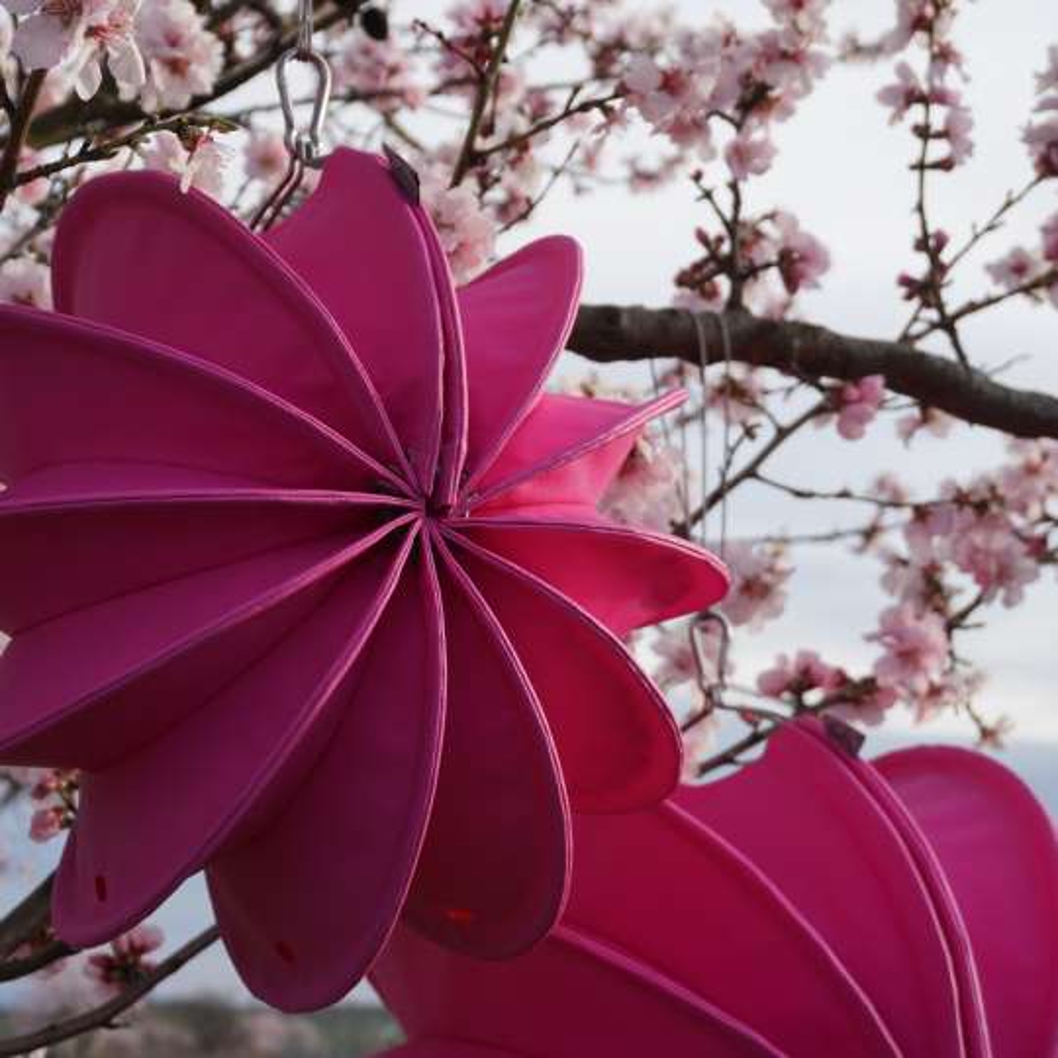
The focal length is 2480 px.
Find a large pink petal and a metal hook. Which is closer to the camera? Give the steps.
Large pink petal: at (345, 821), depth ≈ 77.3 cm
Metal hook: at (318, 106), depth ≈ 87.1 cm
Comparison: 77.3 < 87.1
Closer to the camera: large pink petal
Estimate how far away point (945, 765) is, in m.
0.954
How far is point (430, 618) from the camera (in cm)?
76.2
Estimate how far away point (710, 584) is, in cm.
85.4
